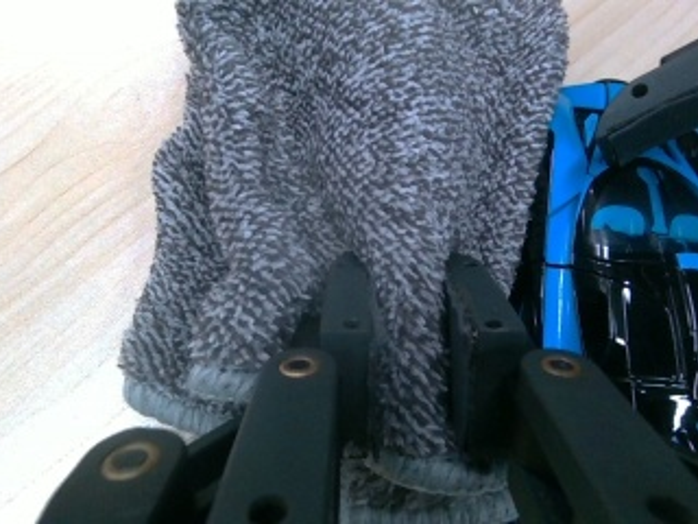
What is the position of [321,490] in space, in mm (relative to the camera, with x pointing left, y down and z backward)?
(3, 23, -49)

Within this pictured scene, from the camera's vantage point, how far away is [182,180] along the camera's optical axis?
98 millimetres

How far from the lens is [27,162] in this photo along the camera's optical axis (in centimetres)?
12.7

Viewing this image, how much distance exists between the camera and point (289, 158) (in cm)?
9.6

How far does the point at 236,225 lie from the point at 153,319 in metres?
0.03

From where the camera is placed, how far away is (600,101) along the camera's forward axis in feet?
0.39

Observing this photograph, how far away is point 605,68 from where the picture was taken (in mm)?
157

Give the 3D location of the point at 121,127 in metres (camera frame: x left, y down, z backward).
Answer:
(0.063, -0.037, -0.132)

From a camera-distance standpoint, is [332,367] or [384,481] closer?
[332,367]

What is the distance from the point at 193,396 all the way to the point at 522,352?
6.0cm

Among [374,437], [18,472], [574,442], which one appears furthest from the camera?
[18,472]

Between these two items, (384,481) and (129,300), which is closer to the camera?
(384,481)

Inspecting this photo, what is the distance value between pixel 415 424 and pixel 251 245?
0.04m

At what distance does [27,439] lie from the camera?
10.7 cm

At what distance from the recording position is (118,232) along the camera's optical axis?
0.12 m

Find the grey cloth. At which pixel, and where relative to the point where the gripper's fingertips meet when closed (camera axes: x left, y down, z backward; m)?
(354, 143), offset (0.011, -0.030, 0.024)

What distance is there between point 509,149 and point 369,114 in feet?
0.10

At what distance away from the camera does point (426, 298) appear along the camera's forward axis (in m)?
0.08
